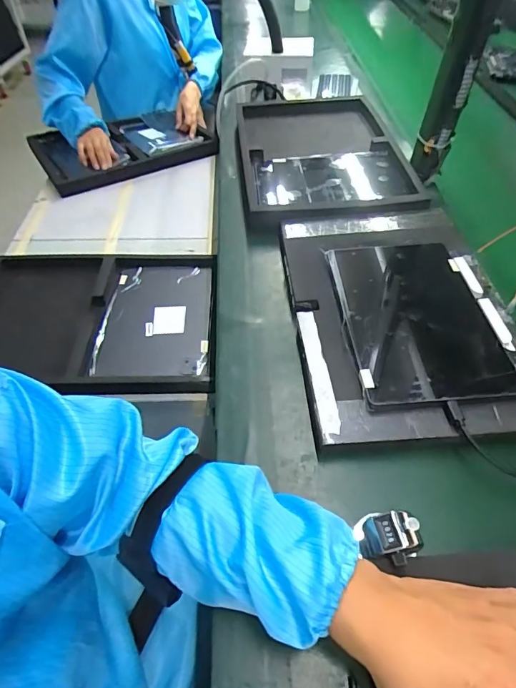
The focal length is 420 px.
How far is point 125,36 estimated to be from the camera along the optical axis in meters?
0.929

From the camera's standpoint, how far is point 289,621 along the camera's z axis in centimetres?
29.2

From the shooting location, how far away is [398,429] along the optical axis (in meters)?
0.426

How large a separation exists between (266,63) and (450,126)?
42.9 cm

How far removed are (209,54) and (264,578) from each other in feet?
4.082

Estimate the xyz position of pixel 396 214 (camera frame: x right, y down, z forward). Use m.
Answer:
(0.214, -0.201, 0.653)

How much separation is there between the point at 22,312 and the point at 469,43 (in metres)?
0.802

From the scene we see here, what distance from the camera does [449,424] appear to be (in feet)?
1.401

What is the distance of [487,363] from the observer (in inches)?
18.01

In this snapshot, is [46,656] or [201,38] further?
[201,38]

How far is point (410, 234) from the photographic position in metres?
0.622

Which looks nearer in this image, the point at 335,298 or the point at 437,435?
the point at 437,435

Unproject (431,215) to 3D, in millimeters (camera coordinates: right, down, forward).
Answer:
(267, -198, 650)

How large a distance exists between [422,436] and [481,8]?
1.862 feet

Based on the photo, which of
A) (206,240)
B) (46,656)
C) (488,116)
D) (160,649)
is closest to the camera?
(46,656)

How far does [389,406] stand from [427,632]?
0.202 m

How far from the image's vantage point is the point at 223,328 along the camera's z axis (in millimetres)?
556

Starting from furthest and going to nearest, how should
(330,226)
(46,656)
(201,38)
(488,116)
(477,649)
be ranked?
(201,38) → (488,116) → (330,226) → (46,656) → (477,649)

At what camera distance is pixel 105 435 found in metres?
0.327

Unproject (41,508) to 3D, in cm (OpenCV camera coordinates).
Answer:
(-14.9, 11.4, 29.1)

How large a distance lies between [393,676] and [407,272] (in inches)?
16.76

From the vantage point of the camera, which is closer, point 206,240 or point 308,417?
point 308,417

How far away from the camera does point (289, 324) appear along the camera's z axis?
0.550 meters
